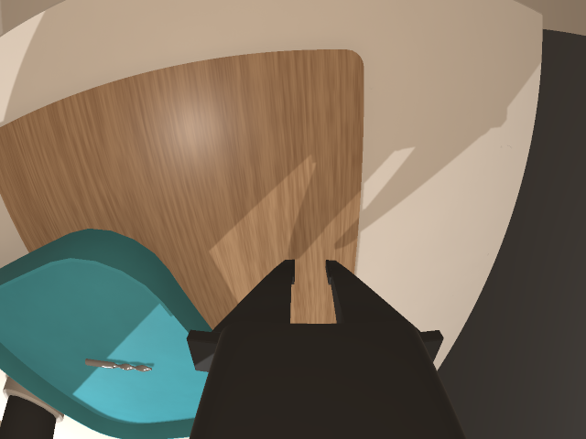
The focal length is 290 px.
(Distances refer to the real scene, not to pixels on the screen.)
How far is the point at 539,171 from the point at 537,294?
17.1 centimetres

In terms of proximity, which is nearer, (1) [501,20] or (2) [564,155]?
(1) [501,20]

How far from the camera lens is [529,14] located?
11.4 centimetres

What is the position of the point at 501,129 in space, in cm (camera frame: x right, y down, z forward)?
(14.9, -6.4, 15.9)

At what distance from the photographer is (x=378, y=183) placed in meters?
0.159

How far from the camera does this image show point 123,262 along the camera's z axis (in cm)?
12.1

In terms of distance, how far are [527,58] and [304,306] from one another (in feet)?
0.817

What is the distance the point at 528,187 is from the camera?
11.41 inches

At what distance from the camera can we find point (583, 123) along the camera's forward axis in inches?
7.21

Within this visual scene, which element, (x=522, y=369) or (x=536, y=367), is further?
(x=522, y=369)

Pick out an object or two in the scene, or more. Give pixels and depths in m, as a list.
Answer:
- tray [104,329]: 0.165 m

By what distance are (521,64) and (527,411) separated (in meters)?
0.502

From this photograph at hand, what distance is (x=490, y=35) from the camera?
0.397ft

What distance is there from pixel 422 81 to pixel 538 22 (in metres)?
0.134

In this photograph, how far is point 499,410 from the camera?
34.6cm

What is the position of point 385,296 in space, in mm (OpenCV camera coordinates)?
(75, 63, 217)

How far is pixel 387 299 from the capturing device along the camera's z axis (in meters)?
0.220

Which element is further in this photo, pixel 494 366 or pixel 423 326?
pixel 494 366
